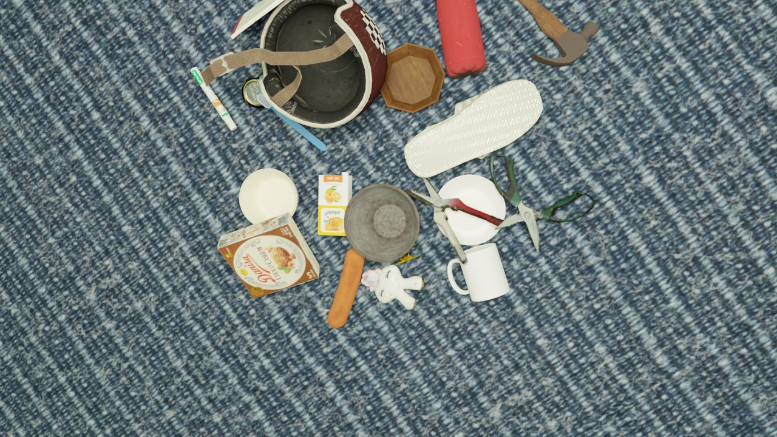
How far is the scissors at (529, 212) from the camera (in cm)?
103.2
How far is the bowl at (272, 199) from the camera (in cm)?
109.0
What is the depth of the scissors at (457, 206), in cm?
102.7
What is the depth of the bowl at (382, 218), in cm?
105.7
